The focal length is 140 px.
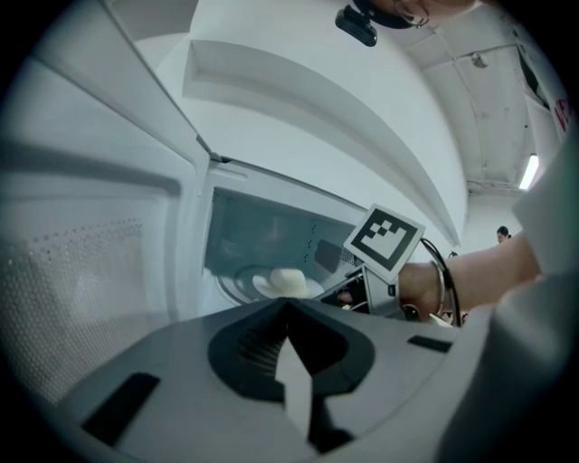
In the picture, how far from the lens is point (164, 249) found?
3.17 inches

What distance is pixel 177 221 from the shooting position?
0.089m

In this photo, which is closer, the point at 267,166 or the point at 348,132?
the point at 267,166

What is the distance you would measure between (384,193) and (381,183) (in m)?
0.073

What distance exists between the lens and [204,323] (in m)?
0.060

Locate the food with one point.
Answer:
(290, 282)

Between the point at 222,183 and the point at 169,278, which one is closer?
the point at 169,278

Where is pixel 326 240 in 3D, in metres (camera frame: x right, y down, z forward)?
(0.104, 0.023, 0.381)

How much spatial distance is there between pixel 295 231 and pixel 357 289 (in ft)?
1.091

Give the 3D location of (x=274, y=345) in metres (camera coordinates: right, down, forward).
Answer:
(-0.011, 0.085, 0.084)

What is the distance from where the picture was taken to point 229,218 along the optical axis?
382mm

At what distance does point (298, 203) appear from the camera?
0.164 m

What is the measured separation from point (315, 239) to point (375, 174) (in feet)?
1.864

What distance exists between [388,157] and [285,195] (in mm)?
903

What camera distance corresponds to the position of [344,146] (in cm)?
55.2

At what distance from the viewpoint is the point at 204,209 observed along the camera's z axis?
13.1 cm

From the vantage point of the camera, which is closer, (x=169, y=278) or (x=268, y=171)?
(x=169, y=278)

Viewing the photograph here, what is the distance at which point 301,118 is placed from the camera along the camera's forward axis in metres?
0.462
